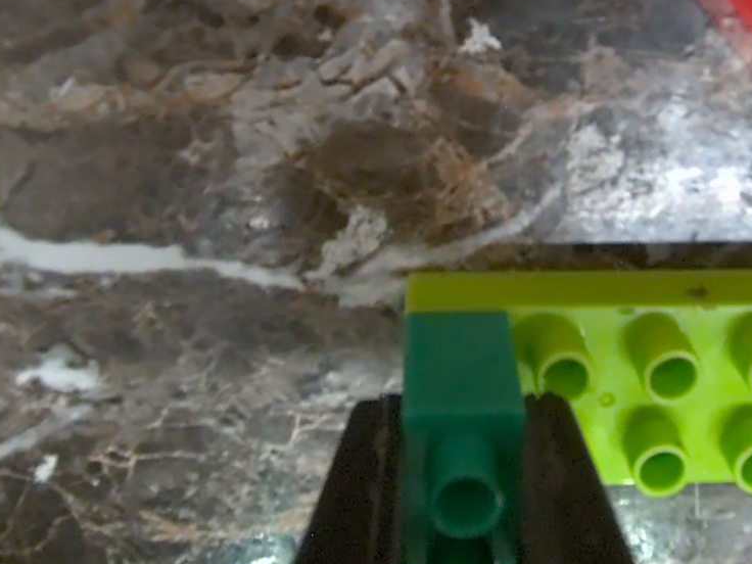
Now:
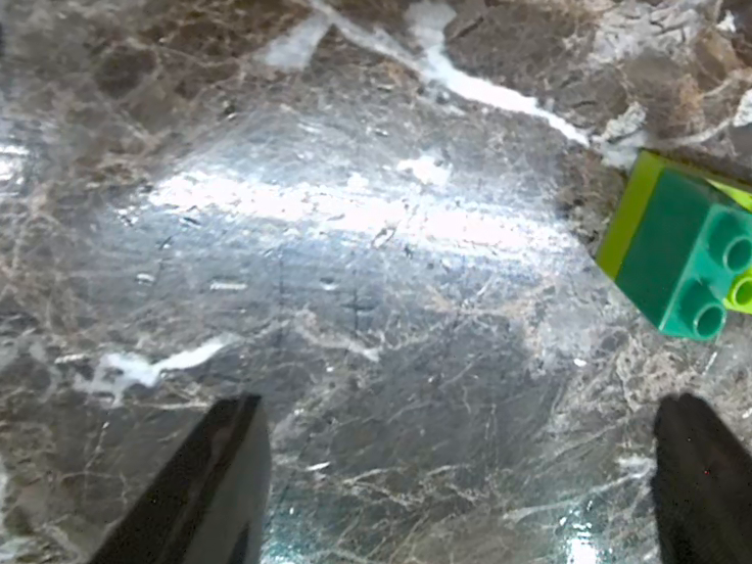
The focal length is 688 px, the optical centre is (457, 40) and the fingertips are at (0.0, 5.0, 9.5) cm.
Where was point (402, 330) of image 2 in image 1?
out of view
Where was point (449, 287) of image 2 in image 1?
[175, 509]
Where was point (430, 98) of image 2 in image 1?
[14, 286]
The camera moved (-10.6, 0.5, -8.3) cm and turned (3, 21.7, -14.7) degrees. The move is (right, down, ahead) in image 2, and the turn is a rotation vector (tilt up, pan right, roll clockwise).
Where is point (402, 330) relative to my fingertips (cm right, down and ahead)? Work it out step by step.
Same point in image 1: out of view, so can't triangulate
Depth ≈ 16.8 cm
Right of the camera ≈ -1.3 cm
Down from the camera ≈ 6.6 cm
Offset = (right, down, depth) - fingertips = (-1.3, 6.6, 16.8) - (0.0, 5.0, 9.5) = (-1.3, 1.6, 7.3) cm
Is that point where the fingertips would close? no
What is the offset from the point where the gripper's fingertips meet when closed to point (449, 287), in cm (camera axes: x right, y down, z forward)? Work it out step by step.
Same point in image 1: (175, 509)
Lens distortion: small
Corrected for the turn = (175, 509) rotated by (-3, -21.7, 14.7) degrees = (-412, 576)
Parallax in x = -412 - 449 = -861 px
Pixels from centre = -412 - 457 = -869 px
Depth = (focal length * move right - pixels from centre * move ahead) / parallax = (688 * (-10.6) - (-869) * (-8.3)) / (-861) = (-7292.8 - 7212.7) / (-861) = -14505.5 / (-861) = 16.8 cm
Right of the camera ≈ -0.2 cm
Down from the camera ≈ 5.6 cm
Offset = (right, down, depth) - fingertips = (-0.2, 5.6, 16.8) - (0.0, 5.0, 9.5) = (-0.2, 0.6, 7.3) cm
Is that point where the fingertips would close? no
